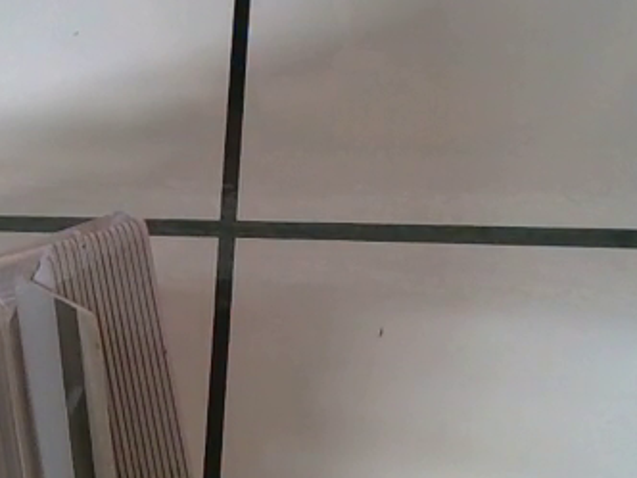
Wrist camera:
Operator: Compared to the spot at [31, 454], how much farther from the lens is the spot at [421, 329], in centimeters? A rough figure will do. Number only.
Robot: 6
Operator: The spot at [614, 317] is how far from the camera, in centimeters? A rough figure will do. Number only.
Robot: 16
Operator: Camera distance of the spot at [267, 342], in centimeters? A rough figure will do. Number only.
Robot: 17
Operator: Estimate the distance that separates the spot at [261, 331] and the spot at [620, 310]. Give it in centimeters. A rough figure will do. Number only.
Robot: 8
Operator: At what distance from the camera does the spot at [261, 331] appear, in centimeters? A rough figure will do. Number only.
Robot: 17
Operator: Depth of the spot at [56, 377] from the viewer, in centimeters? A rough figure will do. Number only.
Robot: 10
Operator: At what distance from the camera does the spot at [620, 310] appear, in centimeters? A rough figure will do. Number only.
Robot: 16
